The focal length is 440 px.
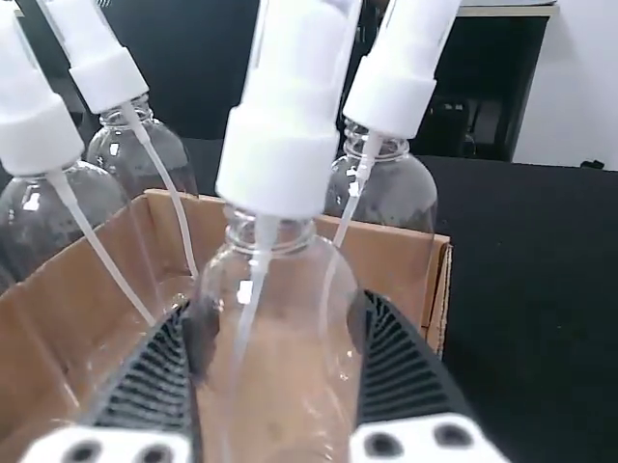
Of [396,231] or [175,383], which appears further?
[396,231]

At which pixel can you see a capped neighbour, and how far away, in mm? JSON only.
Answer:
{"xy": [380, 198], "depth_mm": 133}

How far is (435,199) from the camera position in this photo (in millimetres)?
140

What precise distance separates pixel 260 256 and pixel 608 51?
1.528 meters

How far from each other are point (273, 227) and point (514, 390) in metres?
0.135

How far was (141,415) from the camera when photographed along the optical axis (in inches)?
3.36

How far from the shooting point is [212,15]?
2.130 ft

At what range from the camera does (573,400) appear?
17.1 centimetres

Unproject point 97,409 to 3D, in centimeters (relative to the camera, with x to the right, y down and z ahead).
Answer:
(-4.0, 3.6, 8.6)

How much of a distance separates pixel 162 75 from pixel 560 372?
2.378 ft

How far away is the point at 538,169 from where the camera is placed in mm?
322

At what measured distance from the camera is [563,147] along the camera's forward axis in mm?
1442

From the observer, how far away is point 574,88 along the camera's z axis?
1368 millimetres

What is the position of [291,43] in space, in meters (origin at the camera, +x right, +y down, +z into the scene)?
(-0.003, -0.037, 0.087)

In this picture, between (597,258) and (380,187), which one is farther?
(597,258)

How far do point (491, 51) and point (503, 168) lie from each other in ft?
4.276

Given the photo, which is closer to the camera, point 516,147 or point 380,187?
point 380,187

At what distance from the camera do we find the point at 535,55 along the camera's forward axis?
1.429 metres
